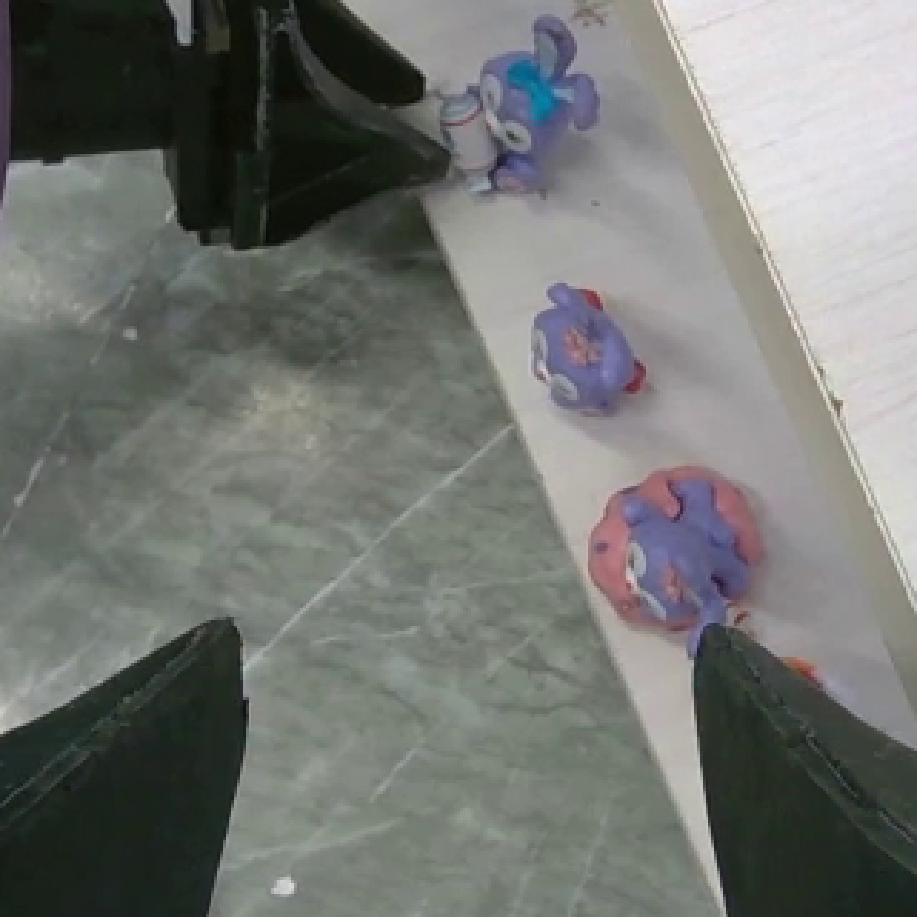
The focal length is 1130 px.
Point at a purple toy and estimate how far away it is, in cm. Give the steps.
Pixel: (532, 98)
Edges: (484, 70), (562, 138)
Apparent span = √((562 − 484)² + (138 − 70)²) = 103 px
Real span ≈ 3.5 cm
Distance = focal length × real span ÷ apparent span = 1130 × 3.5 ÷ 103 = 38.4 cm
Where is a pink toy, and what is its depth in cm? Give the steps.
Pixel: (672, 549)
Edges: (607, 511), (747, 589)
Apparent span = √((747 − 607)² + (589 − 511)²) = 160 px
Real span ≈ 5.6 cm
Distance = focal length × real span ÷ apparent span = 1130 × 5.6 ÷ 160 = 39.5 cm
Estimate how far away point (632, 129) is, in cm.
44.1
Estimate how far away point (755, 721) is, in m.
0.111
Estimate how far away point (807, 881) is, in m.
0.093
